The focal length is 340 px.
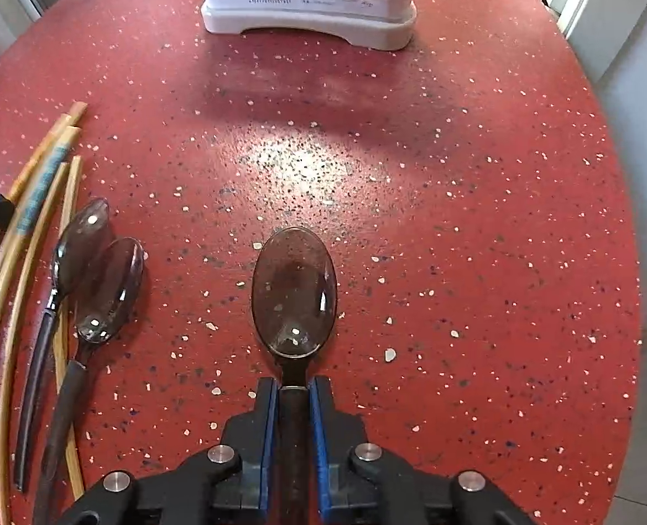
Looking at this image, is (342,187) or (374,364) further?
(342,187)

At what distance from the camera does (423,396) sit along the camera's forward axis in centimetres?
12.6

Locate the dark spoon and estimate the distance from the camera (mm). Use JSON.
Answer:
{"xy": [293, 289], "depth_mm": 129}

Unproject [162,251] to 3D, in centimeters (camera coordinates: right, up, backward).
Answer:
(-7.4, 0.7, -14.6)

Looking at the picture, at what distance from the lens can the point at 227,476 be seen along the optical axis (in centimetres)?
6.7

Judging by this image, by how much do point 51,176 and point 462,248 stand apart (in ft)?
0.775

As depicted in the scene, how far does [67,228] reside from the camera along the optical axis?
134 mm

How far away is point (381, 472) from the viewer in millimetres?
68

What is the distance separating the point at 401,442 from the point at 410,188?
0.114m

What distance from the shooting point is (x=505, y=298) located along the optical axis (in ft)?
0.463

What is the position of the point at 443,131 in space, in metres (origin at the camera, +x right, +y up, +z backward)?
(0.068, 0.075, -0.174)

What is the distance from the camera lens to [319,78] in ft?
0.613

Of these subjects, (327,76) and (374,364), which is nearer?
(374,364)

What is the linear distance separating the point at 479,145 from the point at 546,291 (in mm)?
87

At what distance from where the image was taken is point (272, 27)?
0.200 m

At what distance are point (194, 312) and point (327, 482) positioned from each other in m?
0.093

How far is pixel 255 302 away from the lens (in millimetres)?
128

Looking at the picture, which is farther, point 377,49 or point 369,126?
point 377,49
